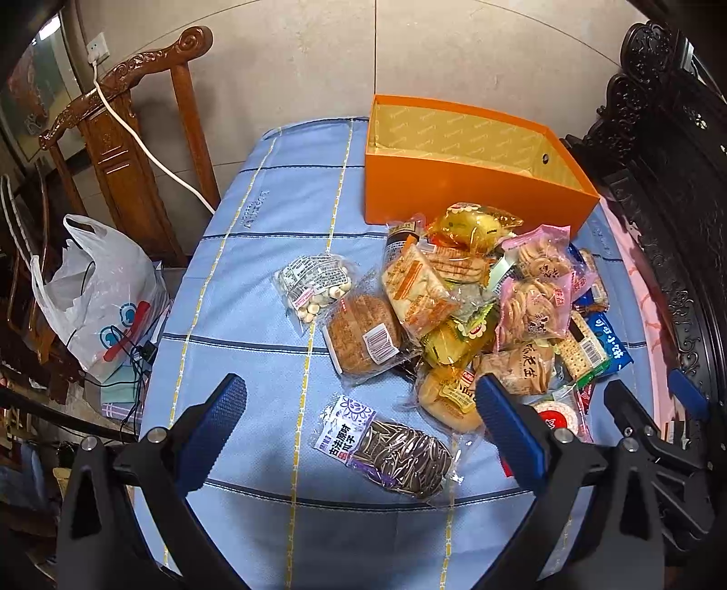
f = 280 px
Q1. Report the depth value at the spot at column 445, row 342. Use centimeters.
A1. 24.2cm.

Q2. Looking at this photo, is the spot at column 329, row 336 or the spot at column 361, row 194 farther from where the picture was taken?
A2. The spot at column 361, row 194.

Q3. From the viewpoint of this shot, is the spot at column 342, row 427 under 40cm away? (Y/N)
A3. Y.

